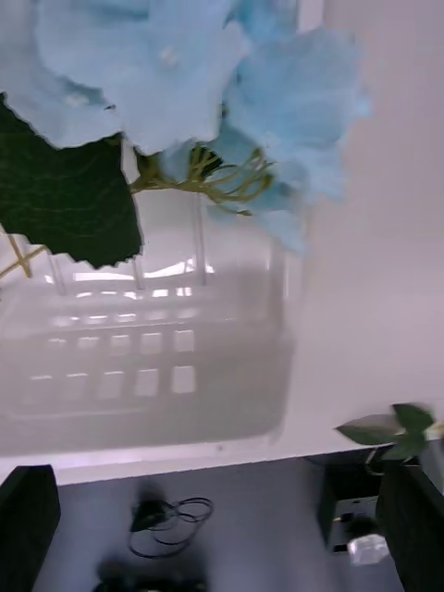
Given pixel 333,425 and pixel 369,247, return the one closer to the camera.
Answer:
Pixel 369,247
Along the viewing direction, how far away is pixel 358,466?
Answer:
~1.654 m
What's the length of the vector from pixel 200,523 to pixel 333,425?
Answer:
~1.739 m
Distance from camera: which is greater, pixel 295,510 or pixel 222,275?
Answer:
Pixel 295,510
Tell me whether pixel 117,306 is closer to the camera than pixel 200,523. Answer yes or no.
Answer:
Yes
